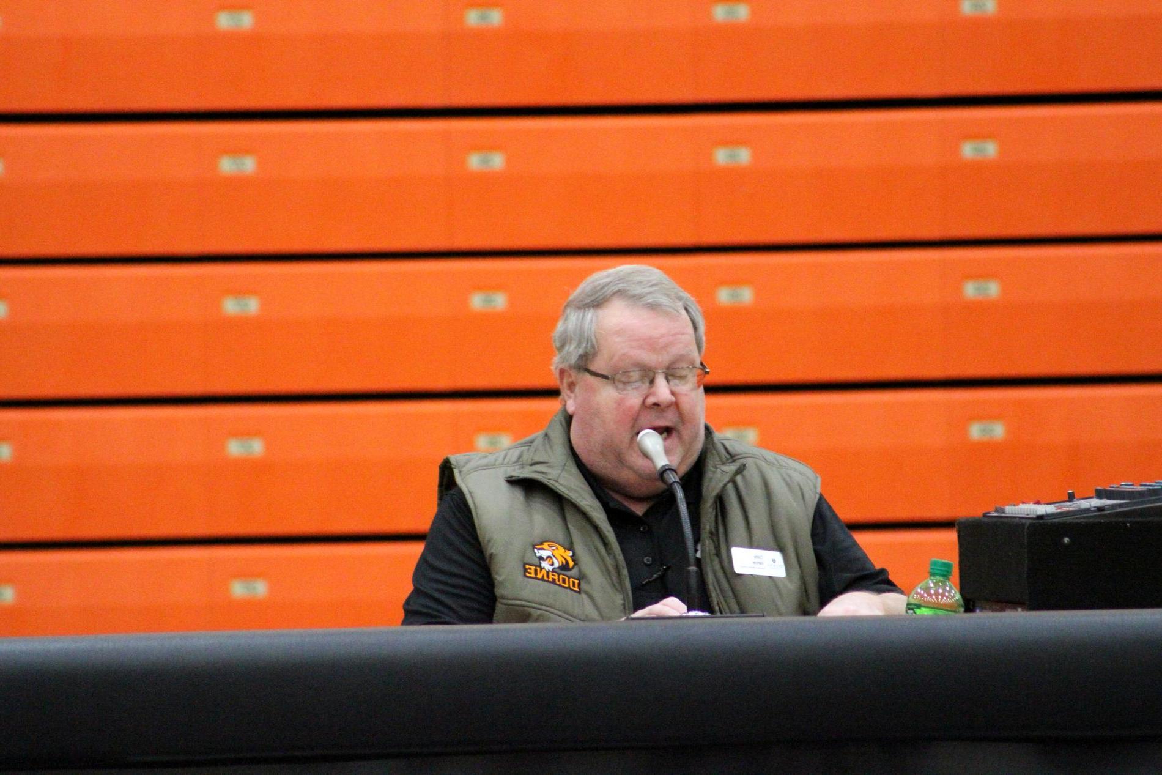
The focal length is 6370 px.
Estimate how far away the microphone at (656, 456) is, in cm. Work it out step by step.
Edges: (646, 429), (669, 485)
Actual size across the view ≈ 10.0 cm
Size in the image = √((669 - 646)² + (485 - 429)²) = 61 px
Depth = focal length · actual size / size in the image = 6370 · 10.0 / 61 = 1044.3 cm
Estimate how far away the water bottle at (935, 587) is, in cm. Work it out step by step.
Edges: (906, 603), (964, 603)
Actual size across the view ≈ 9.5 cm
Size in the image = 964 - 906 = 58 px
Depth = focal length · actual size / size in the image = 6370 · 9.5 / 58 = 1043.4 cm
